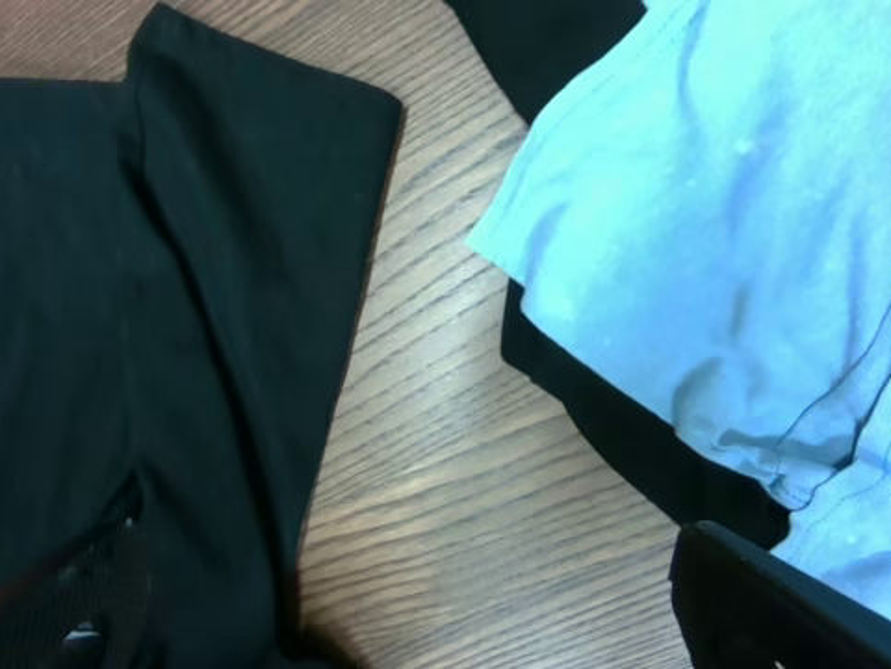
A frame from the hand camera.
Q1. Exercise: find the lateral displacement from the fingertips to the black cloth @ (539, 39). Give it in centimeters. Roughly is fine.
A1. right 5

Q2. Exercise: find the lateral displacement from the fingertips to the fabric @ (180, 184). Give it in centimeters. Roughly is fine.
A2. left 11

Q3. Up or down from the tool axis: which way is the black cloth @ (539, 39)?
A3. up

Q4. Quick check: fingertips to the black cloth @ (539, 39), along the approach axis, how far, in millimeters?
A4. 185

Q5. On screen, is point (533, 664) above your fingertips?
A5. no

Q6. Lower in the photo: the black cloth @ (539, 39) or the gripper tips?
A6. the gripper tips

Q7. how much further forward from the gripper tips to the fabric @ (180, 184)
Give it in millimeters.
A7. 217

